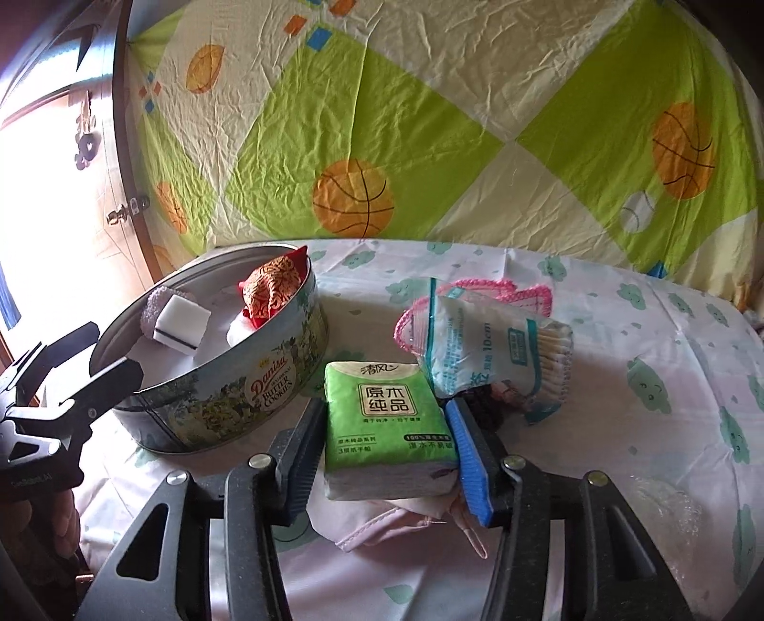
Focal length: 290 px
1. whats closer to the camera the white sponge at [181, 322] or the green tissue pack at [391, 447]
the green tissue pack
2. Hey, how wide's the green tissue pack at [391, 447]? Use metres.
0.045 metres
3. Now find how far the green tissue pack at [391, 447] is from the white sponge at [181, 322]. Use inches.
10.7 inches
